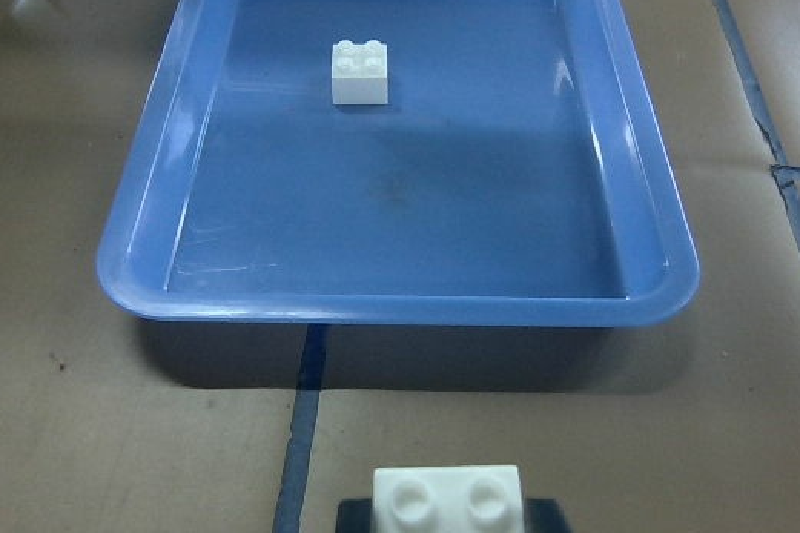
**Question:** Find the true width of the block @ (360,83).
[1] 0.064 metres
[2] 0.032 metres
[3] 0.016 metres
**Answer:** 2

